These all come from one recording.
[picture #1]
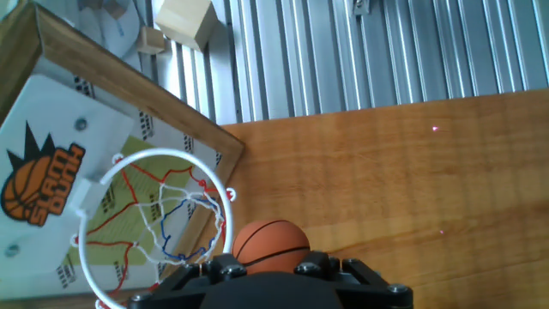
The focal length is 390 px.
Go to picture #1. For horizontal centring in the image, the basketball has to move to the right.
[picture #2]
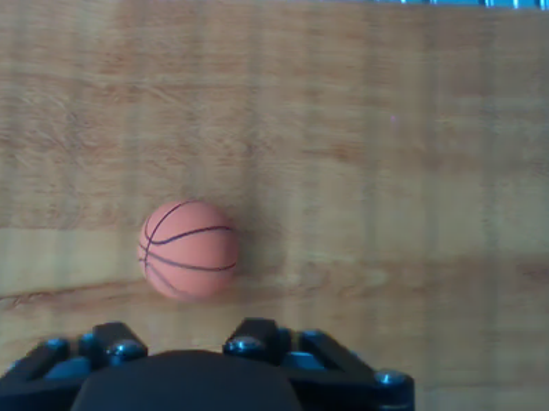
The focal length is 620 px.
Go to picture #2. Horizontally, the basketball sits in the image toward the left.
